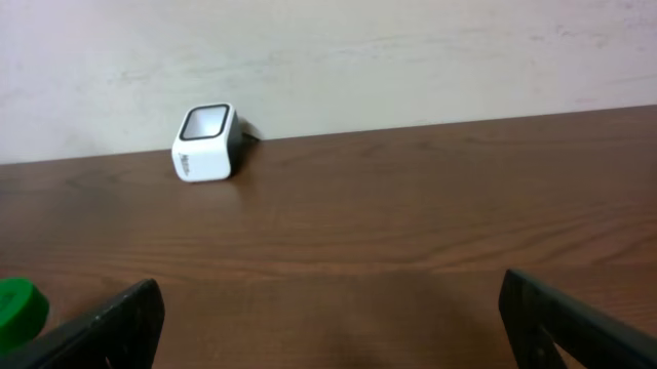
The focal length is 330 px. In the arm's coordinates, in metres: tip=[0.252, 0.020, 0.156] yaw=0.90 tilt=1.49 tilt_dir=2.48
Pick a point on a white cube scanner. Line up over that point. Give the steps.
White cube scanner: pixel (206, 149)
Where the gripper would land: below the picture
Gap right in the picture ≈ -0.185 m
Gap up in the picture ≈ 0.369 m
Picture right, in the arm's axes = (cos(yaw), sin(yaw)) = (cos(0.90), sin(0.90)) = (0.622, 0.783)
Picture up, in the arm's axes = (-sin(yaw), cos(yaw)) = (-0.783, 0.622)
Move = gap right × picture right + gap up × picture up = -0.185 × (0.622, 0.783) + 0.369 × (-0.783, 0.622) = (-0.404, 0.085) m
Target = tip + move = (0.252, 0.020) + (-0.404, 0.085) = (-0.152, 0.105) m
Distance to move = √((-0.404)² + 0.085²) = 0.413 m
Lined up already (within 0.02 m)? 0.413 ≥ 0.02, so no
